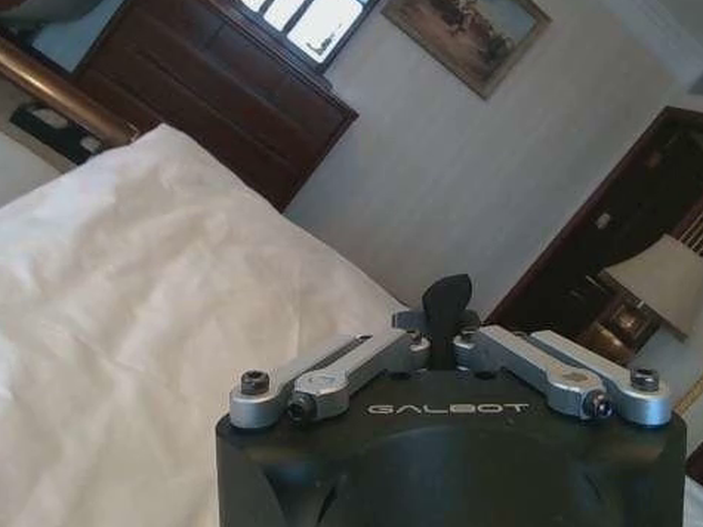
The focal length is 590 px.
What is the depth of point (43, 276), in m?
0.639
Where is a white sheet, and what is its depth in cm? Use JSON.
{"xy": [98, 311], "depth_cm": 64.3}
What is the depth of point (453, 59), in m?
3.389
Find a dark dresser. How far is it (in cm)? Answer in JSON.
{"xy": [178, 59], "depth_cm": 269.6}
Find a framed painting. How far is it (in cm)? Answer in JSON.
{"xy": [458, 5], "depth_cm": 331.4}
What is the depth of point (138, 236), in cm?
85.3
